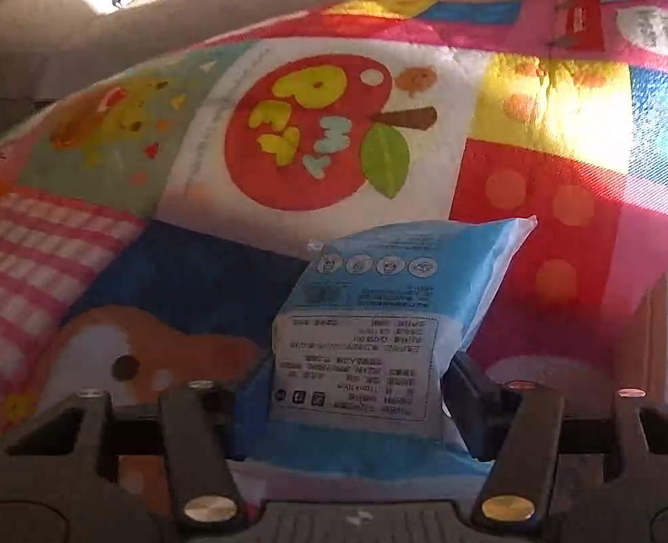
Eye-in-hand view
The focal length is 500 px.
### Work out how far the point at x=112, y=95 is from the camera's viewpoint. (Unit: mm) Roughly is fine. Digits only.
420

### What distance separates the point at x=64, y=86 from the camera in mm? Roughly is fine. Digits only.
968

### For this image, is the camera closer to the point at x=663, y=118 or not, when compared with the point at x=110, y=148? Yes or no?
Yes

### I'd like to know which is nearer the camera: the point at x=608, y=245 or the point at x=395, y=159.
point at x=608, y=245

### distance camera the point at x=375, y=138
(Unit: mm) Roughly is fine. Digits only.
307

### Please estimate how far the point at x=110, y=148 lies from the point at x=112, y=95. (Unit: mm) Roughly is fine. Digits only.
75

